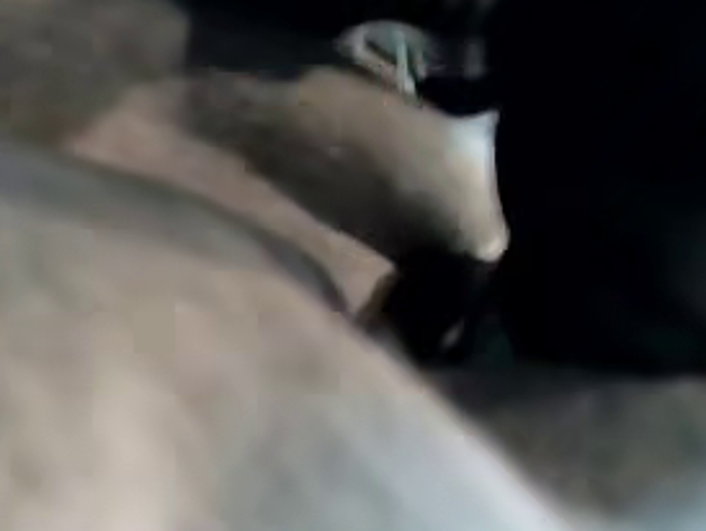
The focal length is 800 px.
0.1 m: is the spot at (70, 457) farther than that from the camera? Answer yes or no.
No.
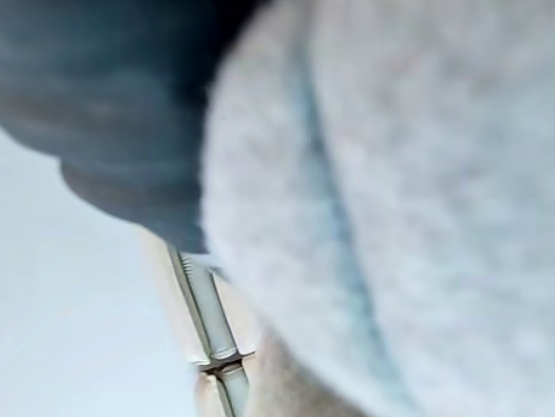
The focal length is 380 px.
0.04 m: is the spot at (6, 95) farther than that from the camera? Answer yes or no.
Yes.
